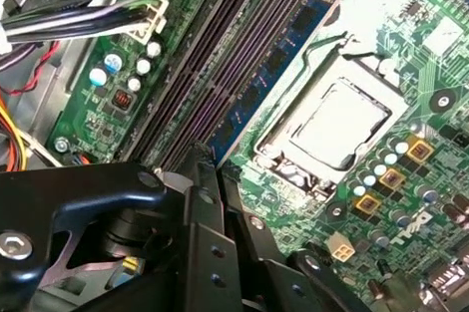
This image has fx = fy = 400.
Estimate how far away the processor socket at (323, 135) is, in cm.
18.6
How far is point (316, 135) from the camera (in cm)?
19.2
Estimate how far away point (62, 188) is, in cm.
9.1
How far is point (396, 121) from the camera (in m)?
0.191
